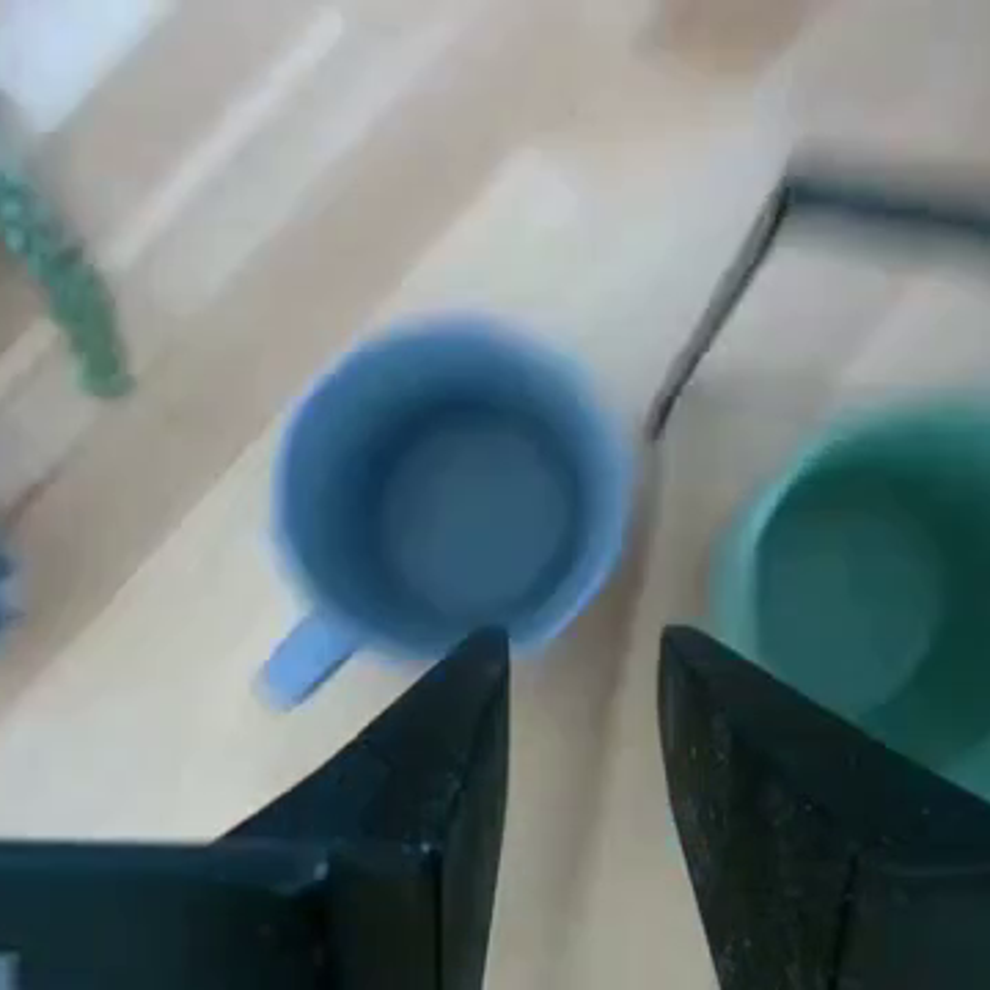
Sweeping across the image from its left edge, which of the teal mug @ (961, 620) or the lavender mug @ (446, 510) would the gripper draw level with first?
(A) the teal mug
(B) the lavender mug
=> B
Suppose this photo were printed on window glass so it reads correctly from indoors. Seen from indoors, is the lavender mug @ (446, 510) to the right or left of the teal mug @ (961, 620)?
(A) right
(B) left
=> B
